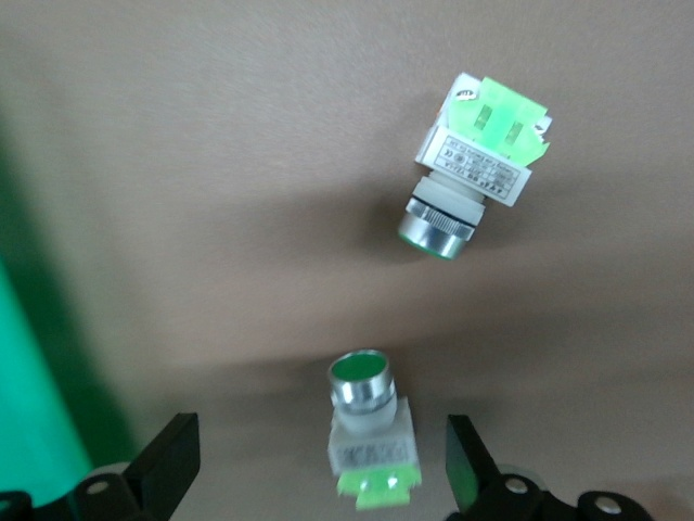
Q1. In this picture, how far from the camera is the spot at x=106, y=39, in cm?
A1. That's 16.3 centimetres.

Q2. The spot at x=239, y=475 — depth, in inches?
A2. Depth: 8.7 inches.

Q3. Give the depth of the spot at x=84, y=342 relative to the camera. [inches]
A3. I'd estimate 7.9 inches.

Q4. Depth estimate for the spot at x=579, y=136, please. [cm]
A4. Approximately 16.7 centimetres.

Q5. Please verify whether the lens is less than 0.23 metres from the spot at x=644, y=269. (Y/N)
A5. Y.

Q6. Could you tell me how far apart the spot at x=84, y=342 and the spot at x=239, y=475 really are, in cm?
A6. They're about 10.4 centimetres apart.

